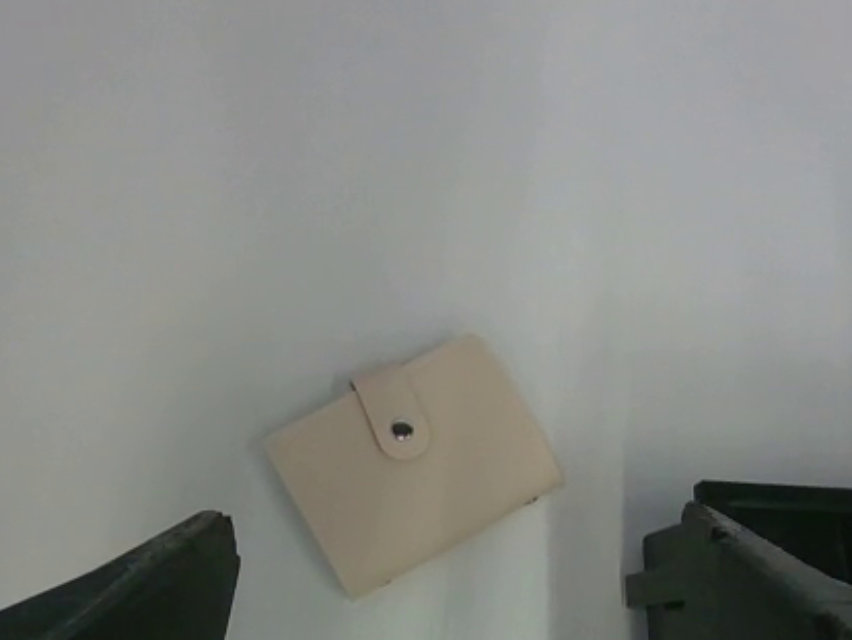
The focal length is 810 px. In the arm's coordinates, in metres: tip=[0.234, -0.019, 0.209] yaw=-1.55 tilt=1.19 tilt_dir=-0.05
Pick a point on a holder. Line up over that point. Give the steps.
Holder: at (416, 461)
Going straight down, the gripper lands at: (377, 614)
Error right in the image ≈ 0.013 m
Error up in the image ≈ 0.062 m
Image right, in the arm's axes = (cos(yaw), sin(yaw)) = (cos(-1.55), sin(-1.55)) = (0.021, -1.000)
Image up, in the arm's axes = (-sin(yaw), cos(yaw)) = (1.000, 0.021)
Move = error right × image right + error up × image up = 0.013 × (0.021, -1.000) + 0.062 × (1.000, 0.021) = (0.062, -0.012) m
New position = tip + move = (0.234, -0.019) + (0.062, -0.012) = (0.296, -0.031) m
Length of the move = √(0.062² + (-0.012)²) = 0.063 m
Lined up before moving (within 0.02 m)? 0.063 ≥ 0.02, so no
